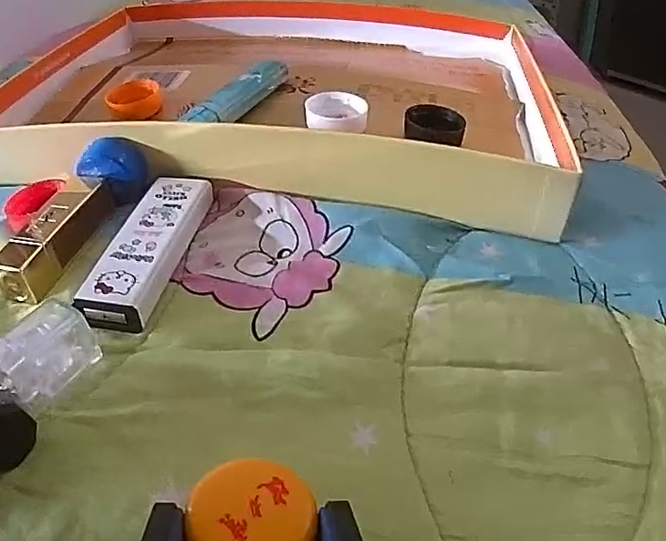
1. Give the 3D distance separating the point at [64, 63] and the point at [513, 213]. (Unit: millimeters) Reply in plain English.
A straight line from the point at [64, 63] to the point at [513, 213] would be 300 mm long.
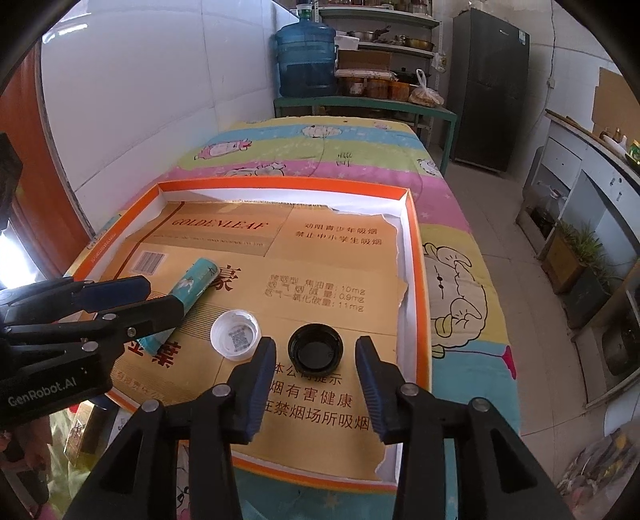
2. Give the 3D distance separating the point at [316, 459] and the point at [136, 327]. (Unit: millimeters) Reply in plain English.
A straight line from the point at [316, 459] to the point at [136, 327] would be 112 mm long.
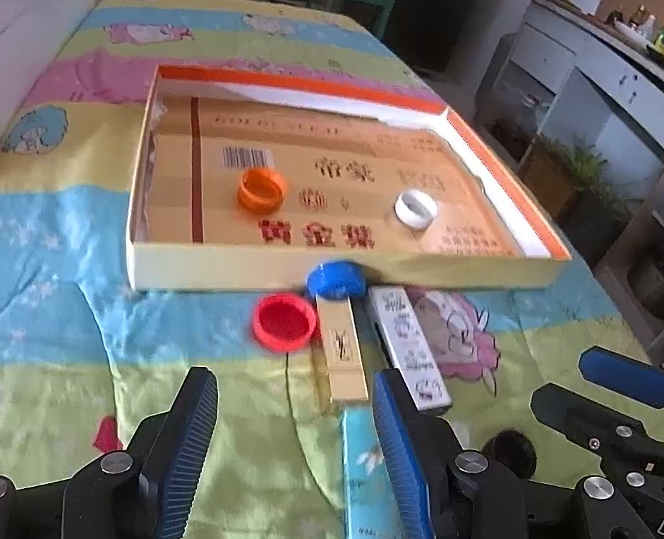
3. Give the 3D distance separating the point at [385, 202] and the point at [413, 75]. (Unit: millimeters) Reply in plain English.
A straight line from the point at [385, 202] to the point at [413, 75] would be 387 mm long.
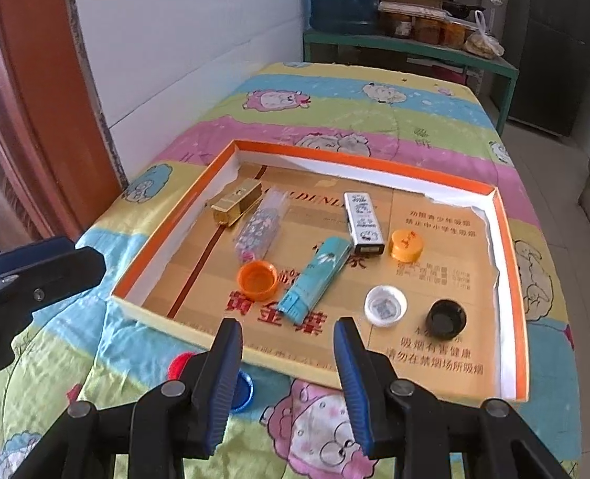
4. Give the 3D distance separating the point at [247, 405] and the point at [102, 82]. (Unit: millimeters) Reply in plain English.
A straight line from the point at [247, 405] to the point at [102, 82] would be 352 mm long.
